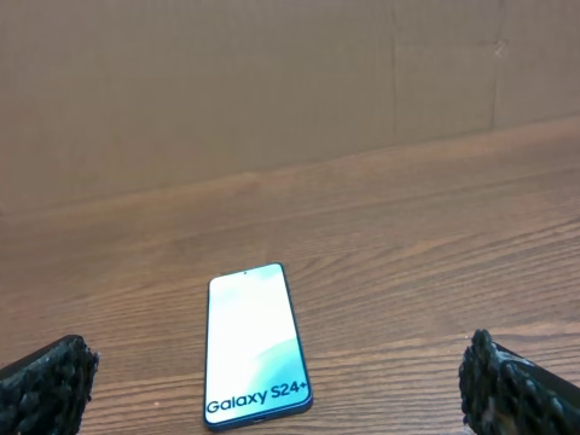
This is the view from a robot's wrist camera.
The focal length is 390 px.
Input: How far am I from the smartphone at column 255, row 376, measured at the fingertips?
Output: 8.1 inches
